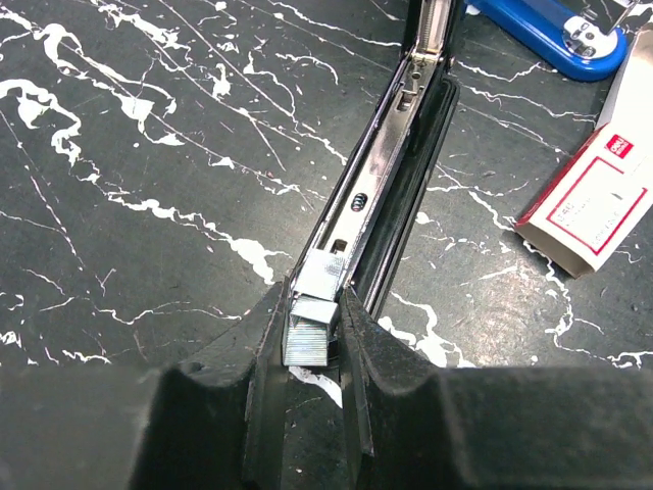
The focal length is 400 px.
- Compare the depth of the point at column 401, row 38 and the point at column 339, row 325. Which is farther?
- the point at column 401, row 38
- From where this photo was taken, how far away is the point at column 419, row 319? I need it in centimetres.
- approximately 18.6 centimeters
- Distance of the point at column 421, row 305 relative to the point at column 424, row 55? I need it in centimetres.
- approximately 11.6 centimeters
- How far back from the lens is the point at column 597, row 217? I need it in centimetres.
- approximately 17.7 centimeters
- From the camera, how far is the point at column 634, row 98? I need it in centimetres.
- approximately 19.8 centimeters
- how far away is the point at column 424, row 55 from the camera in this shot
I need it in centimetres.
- approximately 18.4 centimeters
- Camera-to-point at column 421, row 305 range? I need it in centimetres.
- approximately 18.8 centimeters
